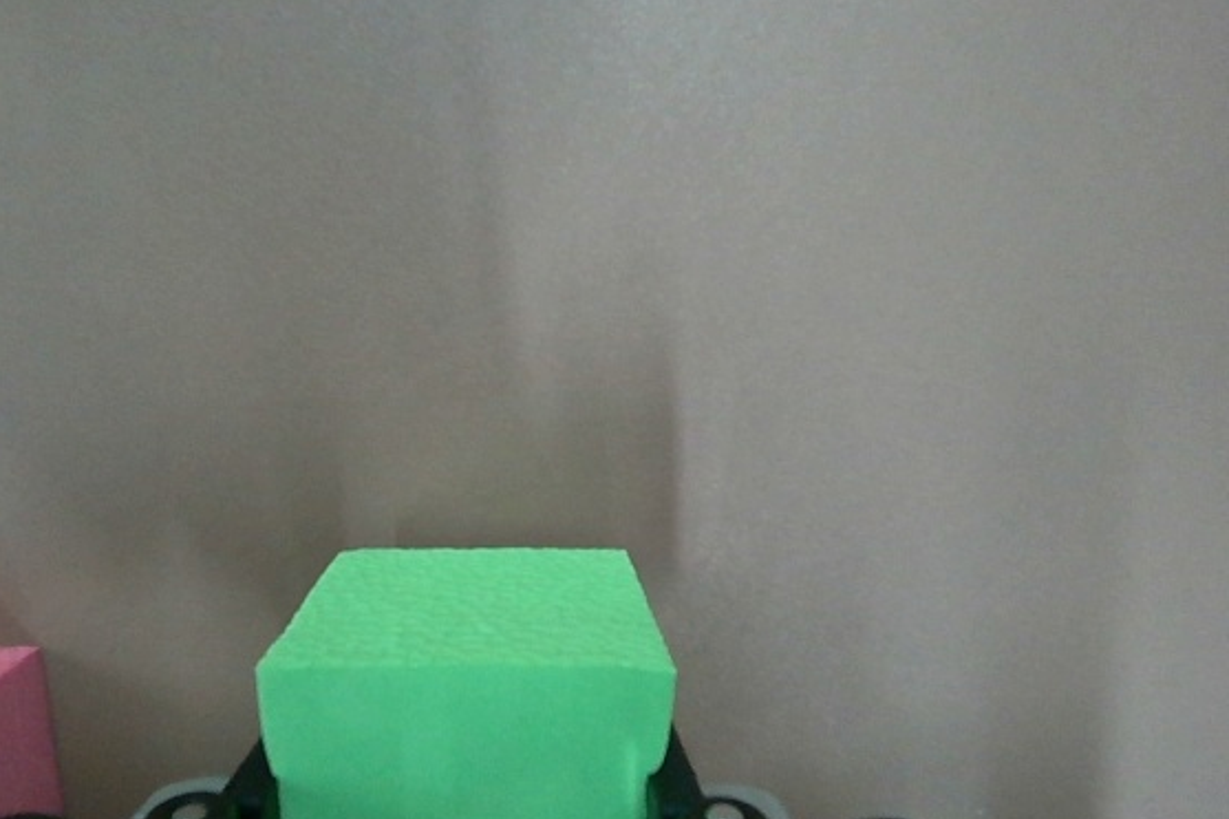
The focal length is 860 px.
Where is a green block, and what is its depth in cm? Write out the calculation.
Position in the image: (466, 705)
Edges: (270, 760), (658, 760)
Span in pixels = 658 - 270 = 388 px
Physical span ≈ 5.7 cm
Distance from the camera = focal length * physical span / span in pixels = 860 * 5.7 / 388 = 12.6 cm
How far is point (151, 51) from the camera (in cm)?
16.9
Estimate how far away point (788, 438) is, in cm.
18.5
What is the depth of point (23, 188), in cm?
17.3
